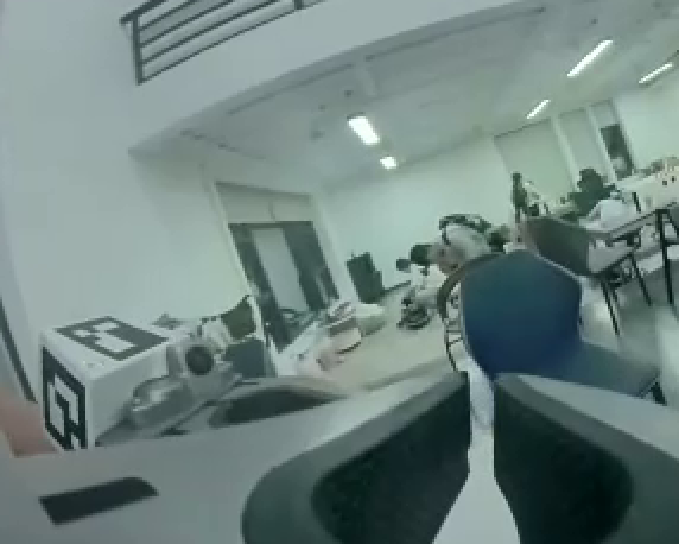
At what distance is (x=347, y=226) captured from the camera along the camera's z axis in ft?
23.683

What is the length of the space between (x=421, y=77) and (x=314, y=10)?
5.606 feet

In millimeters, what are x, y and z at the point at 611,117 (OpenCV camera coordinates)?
(5138, -2934, 5118)

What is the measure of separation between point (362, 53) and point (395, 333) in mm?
3833

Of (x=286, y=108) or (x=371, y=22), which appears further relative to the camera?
(x=286, y=108)

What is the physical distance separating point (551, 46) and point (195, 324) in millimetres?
4841

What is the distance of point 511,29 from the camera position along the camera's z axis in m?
2.892

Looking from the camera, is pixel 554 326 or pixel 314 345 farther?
pixel 314 345

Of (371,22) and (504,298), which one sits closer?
(504,298)

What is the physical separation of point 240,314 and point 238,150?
2849 mm

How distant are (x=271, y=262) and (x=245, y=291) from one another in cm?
158.6

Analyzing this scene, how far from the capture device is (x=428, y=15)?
233.7 cm

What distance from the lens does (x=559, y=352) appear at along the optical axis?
118.2 cm

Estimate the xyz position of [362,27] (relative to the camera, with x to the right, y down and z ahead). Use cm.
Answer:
(6.4, -191.8, 249.2)

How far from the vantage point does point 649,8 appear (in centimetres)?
255.0

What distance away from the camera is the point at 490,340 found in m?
1.185

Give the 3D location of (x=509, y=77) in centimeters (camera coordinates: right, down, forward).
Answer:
(226.9, -275.5, 415.9)

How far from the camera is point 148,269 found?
3155 mm

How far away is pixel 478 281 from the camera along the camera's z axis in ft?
4.095

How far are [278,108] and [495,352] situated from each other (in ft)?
11.726

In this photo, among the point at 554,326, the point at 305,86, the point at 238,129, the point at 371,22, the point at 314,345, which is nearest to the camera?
the point at 554,326

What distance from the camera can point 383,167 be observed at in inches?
269.10

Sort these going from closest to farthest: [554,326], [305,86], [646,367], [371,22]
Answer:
[646,367], [554,326], [371,22], [305,86]
